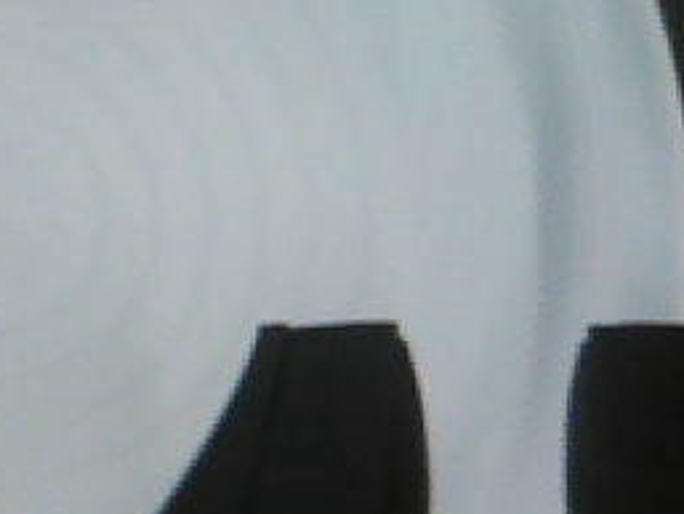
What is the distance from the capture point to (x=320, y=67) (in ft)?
0.575

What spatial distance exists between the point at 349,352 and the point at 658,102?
6.1 cm

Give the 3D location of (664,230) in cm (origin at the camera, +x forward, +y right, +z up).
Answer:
(15.4, 3.8, 0.3)

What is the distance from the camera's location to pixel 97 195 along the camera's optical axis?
18.6 cm

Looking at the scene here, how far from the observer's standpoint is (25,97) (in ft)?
0.601

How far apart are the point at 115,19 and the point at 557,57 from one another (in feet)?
0.197

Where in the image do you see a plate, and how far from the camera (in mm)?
(75, 54), 180 mm

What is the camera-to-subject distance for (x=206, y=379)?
0.190 meters

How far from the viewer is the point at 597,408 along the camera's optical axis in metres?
0.103

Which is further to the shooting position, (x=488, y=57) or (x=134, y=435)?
(x=134, y=435)

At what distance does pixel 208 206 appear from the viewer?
183 mm

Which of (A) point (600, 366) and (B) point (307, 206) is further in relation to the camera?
(B) point (307, 206)

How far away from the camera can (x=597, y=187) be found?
0.163 m

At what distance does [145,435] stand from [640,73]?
3.51 inches

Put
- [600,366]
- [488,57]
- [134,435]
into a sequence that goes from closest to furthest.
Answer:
[600,366] → [488,57] → [134,435]

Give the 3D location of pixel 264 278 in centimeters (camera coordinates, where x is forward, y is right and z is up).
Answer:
(18.5, -1.1, -0.3)

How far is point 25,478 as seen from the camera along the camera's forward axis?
19.9 cm

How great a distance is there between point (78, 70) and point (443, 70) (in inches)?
1.96
